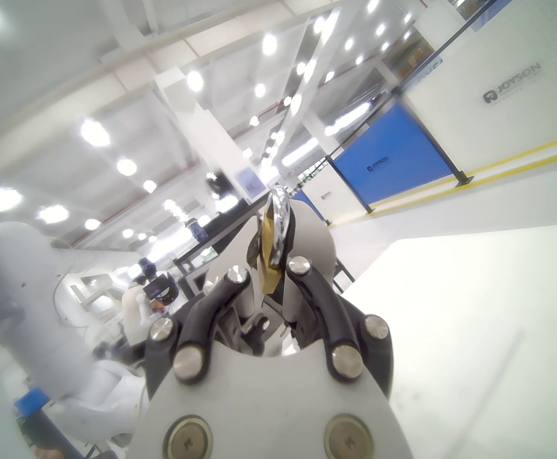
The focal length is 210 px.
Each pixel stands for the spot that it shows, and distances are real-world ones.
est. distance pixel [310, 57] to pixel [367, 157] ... 401 centimetres
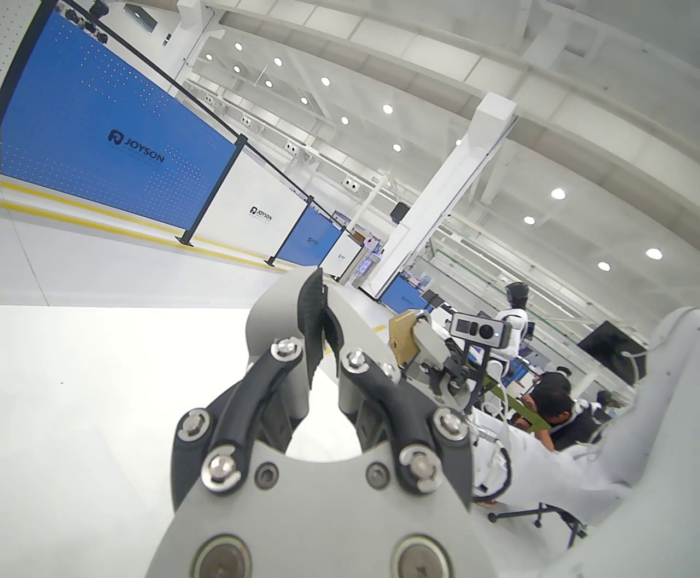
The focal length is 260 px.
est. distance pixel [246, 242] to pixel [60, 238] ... 198 centimetres
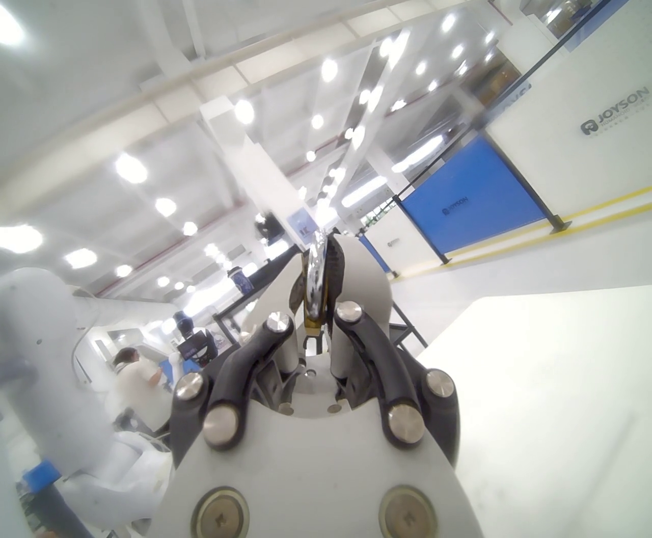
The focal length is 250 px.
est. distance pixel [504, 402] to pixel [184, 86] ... 411 centimetres
